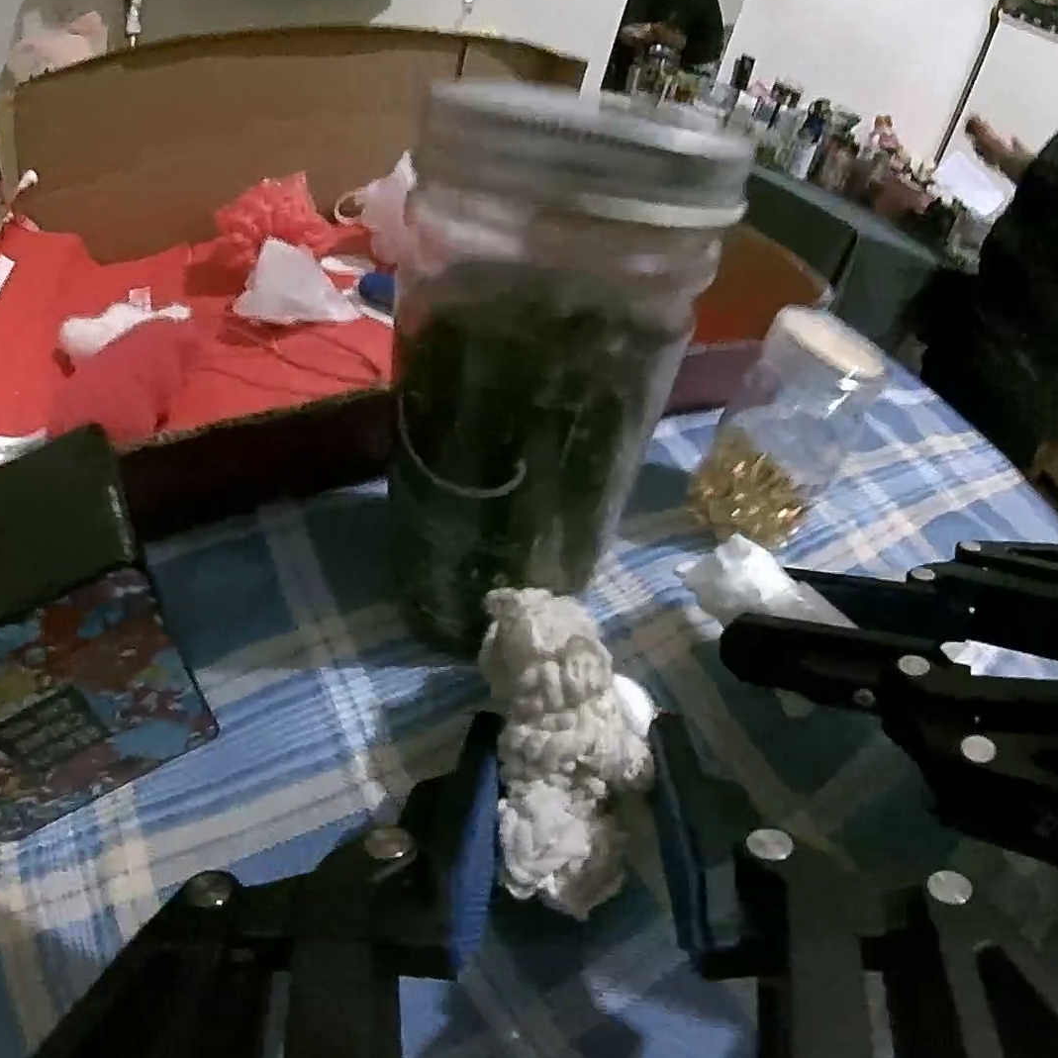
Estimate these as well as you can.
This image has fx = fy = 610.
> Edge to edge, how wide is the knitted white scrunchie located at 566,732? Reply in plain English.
Side to side, the width of the knitted white scrunchie located at 566,732 is about 0.028 metres.
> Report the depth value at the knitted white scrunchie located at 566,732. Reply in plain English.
The distance from the camera to the knitted white scrunchie located at 566,732 is 0.105 metres.
